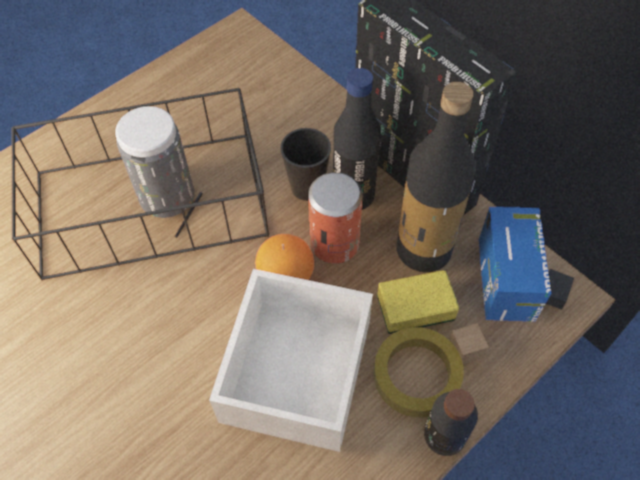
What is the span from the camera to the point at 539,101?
4.410ft

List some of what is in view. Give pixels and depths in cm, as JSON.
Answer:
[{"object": "bin", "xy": [293, 360], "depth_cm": 89.3}]

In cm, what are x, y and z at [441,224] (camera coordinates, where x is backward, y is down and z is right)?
(-86.2, -1.9, 14.5)

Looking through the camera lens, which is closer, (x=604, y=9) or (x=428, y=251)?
(x=428, y=251)

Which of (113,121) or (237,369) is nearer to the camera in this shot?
(237,369)

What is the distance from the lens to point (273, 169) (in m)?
1.05

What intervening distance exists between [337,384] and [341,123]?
32.0 cm

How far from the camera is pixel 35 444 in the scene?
84.4 cm

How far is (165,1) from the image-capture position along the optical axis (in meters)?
2.34

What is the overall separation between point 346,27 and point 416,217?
5.045 feet

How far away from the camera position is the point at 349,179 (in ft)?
2.93

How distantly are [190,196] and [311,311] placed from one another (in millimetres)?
244

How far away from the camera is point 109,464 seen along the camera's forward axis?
2.725 ft

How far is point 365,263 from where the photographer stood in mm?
969

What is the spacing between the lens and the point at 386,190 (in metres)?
1.03

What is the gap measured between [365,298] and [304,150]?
25.9cm

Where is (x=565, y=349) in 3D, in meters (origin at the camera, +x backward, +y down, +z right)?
(-0.902, 0.137, 0.307)

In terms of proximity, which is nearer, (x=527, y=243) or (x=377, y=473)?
(x=377, y=473)
